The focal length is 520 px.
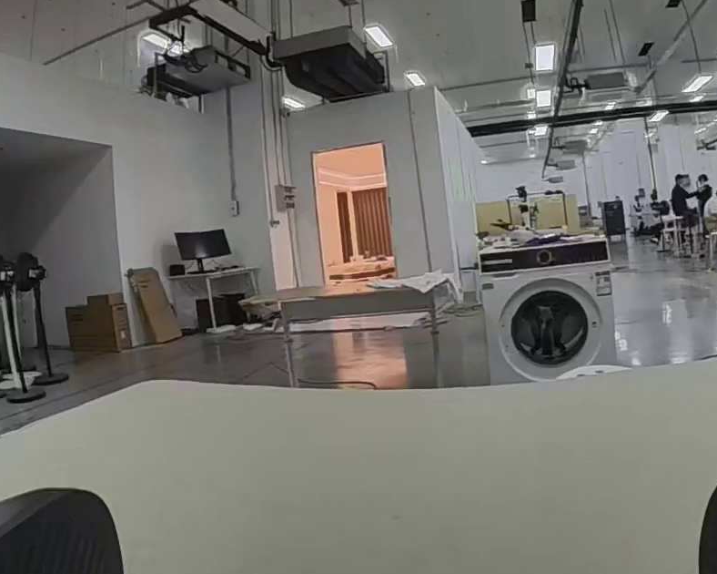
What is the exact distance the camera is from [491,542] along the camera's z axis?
577 mm

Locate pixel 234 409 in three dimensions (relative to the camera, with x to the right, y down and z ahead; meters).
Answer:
(-0.309, 0.304, 1.248)

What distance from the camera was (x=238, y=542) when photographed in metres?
0.643

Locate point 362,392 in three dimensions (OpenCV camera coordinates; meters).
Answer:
(0.008, 0.269, 1.311)

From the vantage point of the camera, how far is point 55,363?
495.0 centimetres

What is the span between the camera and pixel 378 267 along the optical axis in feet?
25.945

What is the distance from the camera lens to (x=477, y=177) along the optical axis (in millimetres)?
8358

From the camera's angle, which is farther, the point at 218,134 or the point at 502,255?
the point at 218,134

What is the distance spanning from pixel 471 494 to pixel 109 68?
9.894m

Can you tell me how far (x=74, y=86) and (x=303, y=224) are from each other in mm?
3905

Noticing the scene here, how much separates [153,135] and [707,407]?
6749 millimetres

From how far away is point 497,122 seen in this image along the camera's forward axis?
27.913 feet

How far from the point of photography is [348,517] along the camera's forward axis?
69.1 centimetres

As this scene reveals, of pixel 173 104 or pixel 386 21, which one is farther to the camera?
pixel 386 21

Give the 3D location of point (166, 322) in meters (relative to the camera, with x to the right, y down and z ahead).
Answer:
(-2.332, 0.453, 6.035)

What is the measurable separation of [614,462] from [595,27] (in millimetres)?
9812

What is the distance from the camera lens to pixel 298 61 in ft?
20.307

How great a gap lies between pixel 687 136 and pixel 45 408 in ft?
30.808

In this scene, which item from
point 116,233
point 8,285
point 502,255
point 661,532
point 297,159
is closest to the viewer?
point 661,532

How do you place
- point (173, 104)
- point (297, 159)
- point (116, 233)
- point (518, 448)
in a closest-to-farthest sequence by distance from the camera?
point (518, 448), point (116, 233), point (173, 104), point (297, 159)

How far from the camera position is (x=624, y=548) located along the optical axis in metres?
0.498

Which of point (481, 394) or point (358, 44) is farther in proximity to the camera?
point (358, 44)

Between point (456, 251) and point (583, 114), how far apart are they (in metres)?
3.437
